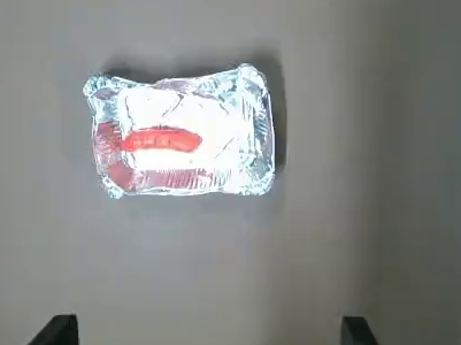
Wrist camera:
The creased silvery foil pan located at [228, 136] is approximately 0.143 m in width.
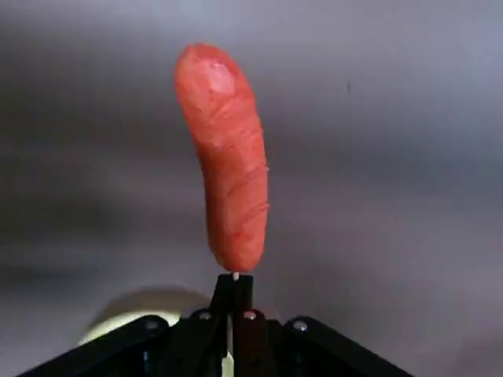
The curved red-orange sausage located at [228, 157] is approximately 0.024 m in width.
